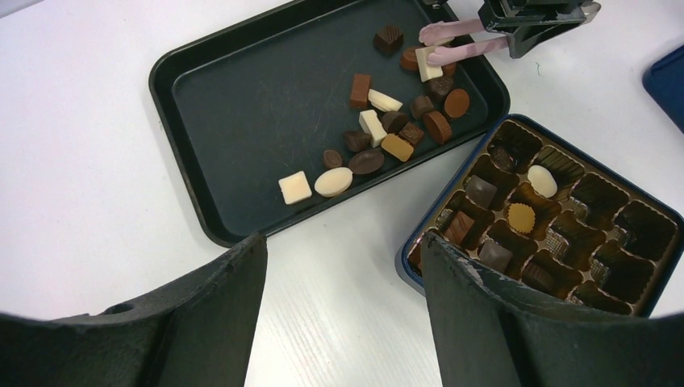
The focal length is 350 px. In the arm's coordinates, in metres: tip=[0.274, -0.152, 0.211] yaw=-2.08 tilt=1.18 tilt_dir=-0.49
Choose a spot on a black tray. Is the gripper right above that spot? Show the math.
Black tray: pixel (250, 86)
Spot straight below the gripper: (354, 274)
Offset right in the image ~ -0.118 m
Offset up in the image ~ 0.210 m
Image right, in the arm's axes = (cos(yaw), sin(yaw)) = (cos(-2.08), sin(-2.08)) = (-0.487, -0.873)
Image up, in the arm's axes = (-sin(yaw), cos(yaw)) = (0.873, -0.487)
Move = offset right * image right + offset up * image up = -0.118 * (-0.487, -0.873) + 0.210 * (0.873, -0.487) = (0.241, 0.001) m
Target = tip + move = (0.274, -0.152) + (0.241, 0.001) = (0.515, -0.151) m
Distance to move = sqrt(0.241**2 + 0.001**2) = 0.241 m
Lined up (within 0.02 m)? 0.241 >= 0.02, so no
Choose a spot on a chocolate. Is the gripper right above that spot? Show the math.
Chocolate: pixel (366, 161)
Spot straight below the gripper: (354, 274)
Offset right in the image ~ 0.013 m
Offset up in the image ~ 0.109 m
Image right, in the arm's axes = (cos(yaw), sin(yaw)) = (cos(-2.08), sin(-2.08)) = (-0.487, -0.873)
Image up, in the arm's axes = (-sin(yaw), cos(yaw)) = (0.873, -0.487)
Move = offset right * image right + offset up * image up = 0.013 * (-0.487, -0.873) + 0.109 * (0.873, -0.487) = (0.089, -0.064) m
Target = tip + move = (0.274, -0.152) + (0.089, -0.064) = (0.363, -0.216) m
Distance to move = sqrt(0.089**2 + (-0.064)**2) = 0.110 m
Lined up (within 0.02 m)? 0.110 >= 0.02, so no
